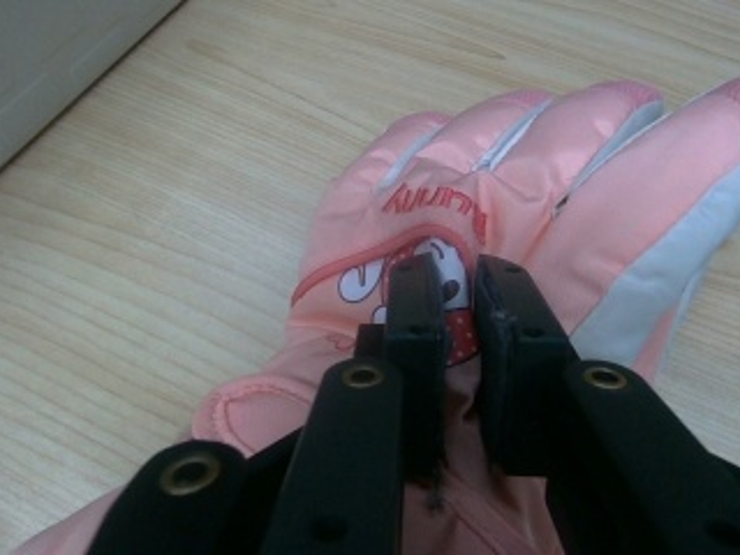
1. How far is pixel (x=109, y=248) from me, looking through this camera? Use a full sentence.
The camera sees pixel (x=109, y=248) at a depth of 19.6 cm.
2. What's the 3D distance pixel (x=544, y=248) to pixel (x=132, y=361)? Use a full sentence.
distance from pixel (x=544, y=248) to pixel (x=132, y=361) is roughly 13.9 cm
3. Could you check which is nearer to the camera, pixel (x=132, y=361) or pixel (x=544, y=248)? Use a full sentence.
In the comparison between pixel (x=132, y=361) and pixel (x=544, y=248), the closer to the camera is pixel (x=544, y=248).
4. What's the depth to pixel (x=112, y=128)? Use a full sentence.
The distance from the camera to pixel (x=112, y=128) is 22.4 cm.
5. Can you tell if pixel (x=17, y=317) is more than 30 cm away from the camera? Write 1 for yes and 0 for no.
0
